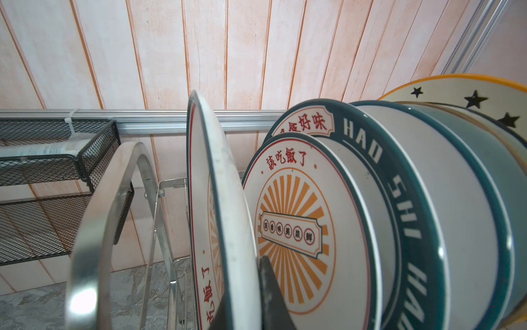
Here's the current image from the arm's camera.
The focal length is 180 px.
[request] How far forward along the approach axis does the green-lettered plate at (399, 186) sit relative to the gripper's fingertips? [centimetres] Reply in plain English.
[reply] Roughly 1.5 cm.
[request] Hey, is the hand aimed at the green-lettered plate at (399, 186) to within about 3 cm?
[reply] no
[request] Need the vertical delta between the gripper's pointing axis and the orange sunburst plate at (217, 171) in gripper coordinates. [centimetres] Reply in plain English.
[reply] Target offset 5.2 cm up.
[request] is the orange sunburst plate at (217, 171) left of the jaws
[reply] yes
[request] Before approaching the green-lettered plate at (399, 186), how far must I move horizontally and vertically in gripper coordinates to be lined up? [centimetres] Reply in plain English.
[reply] The gripper should go 7.2 cm right and 3.8 cm up.
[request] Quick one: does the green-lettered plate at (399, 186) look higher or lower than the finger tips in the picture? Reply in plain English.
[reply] The green-lettered plate at (399, 186) is higher in the picture.
